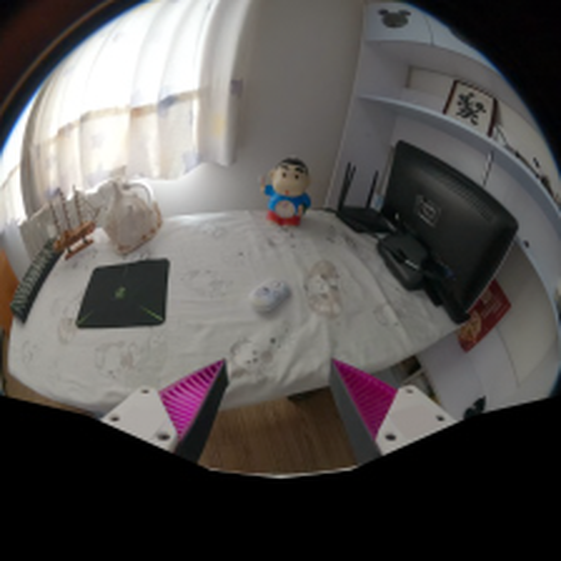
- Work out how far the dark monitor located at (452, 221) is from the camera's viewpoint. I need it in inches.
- 16.4in
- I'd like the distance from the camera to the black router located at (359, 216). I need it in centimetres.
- 79.6cm
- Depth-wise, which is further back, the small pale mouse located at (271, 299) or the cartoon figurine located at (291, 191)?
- the cartoon figurine
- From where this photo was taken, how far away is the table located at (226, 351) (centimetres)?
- 38.1cm
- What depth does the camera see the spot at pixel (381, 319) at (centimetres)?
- 49.5cm
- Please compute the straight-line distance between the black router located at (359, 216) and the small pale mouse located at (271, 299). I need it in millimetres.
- 545mm
